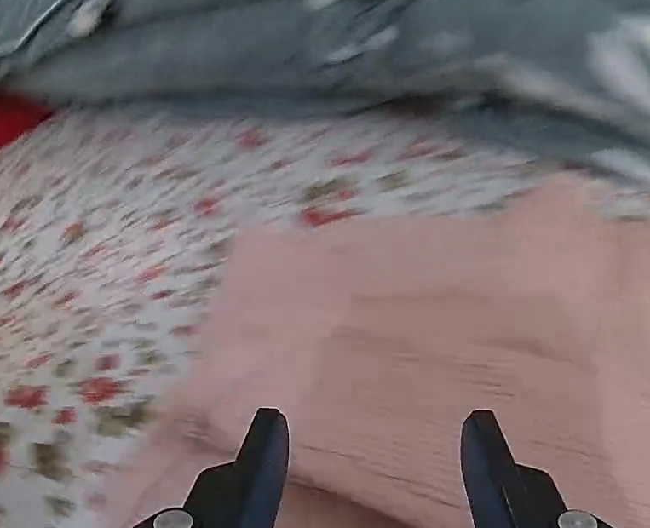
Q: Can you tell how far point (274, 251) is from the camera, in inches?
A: Approx. 12.6 inches.
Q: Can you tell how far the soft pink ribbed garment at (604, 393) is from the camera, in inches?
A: Approx. 7.8 inches.
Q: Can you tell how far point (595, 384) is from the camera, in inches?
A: Approx. 8.0 inches.
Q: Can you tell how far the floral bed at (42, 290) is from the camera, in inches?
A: Approx. 13.4 inches.
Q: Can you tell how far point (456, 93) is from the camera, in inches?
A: Approx. 15.8 inches.
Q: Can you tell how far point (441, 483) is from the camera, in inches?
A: Approx. 6.8 inches.
